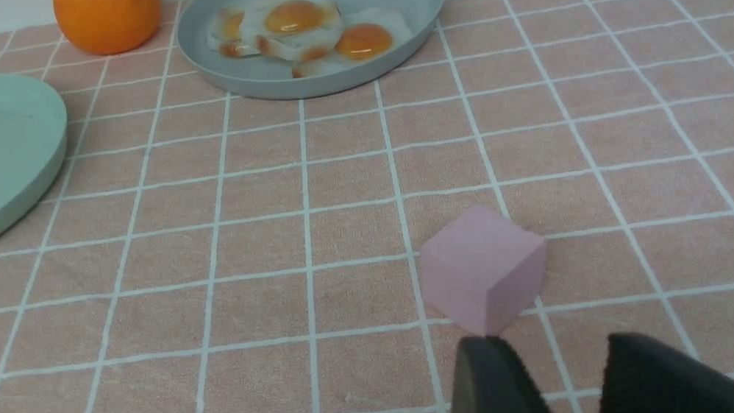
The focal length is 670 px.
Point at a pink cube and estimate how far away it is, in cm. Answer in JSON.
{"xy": [482, 258], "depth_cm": 25.6}
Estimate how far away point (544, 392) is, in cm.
25.0
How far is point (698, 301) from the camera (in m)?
0.267
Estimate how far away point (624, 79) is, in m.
0.376
